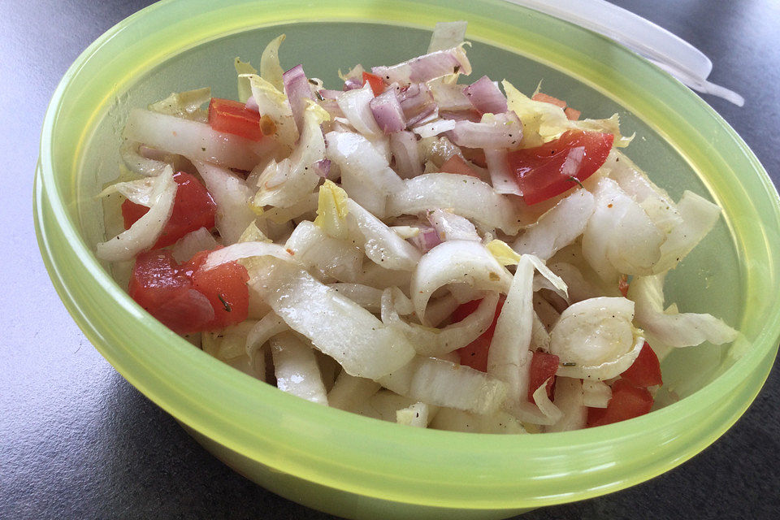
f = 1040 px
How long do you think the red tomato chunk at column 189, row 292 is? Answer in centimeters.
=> 3.0 cm
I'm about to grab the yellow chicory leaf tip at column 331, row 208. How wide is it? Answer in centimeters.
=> 0.8 cm
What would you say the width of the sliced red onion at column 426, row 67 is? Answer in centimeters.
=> 0.8 cm
